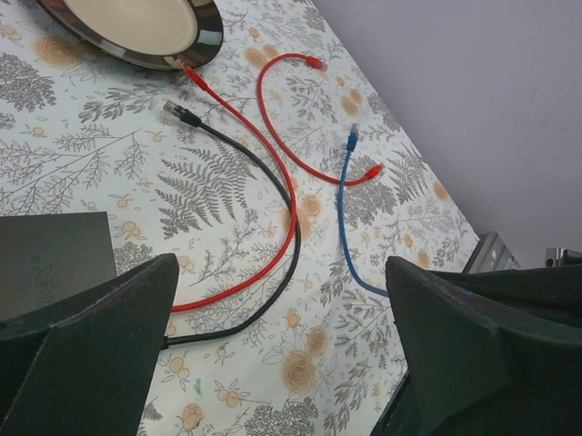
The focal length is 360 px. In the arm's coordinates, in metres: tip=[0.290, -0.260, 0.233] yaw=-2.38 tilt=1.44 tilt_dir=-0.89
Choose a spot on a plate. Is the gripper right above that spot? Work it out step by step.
Plate: pixel (150, 34)
Spot straight below the gripper: (148, 349)
Offset right in the image ≈ -0.075 m
Offset up in the image ≈ 0.348 m
Image right, in the arm's axes = (cos(yaw), sin(yaw)) = (cos(-2.38), sin(-2.38)) = (-0.724, -0.690)
Image up, in the arm's axes = (-sin(yaw), cos(yaw)) = (0.690, -0.724)
Move = offset right × image right + offset up × image up = -0.075 × (-0.724, -0.690) + 0.348 × (0.690, -0.724) = (0.294, -0.200) m
Target = tip + move = (0.290, -0.260) + (0.294, -0.200) = (0.584, -0.460) m
Length of the move = √(0.294² + (-0.200)²) = 0.356 m
Lined up (within 0.02 m)? 0.356 ≥ 0.02, so no
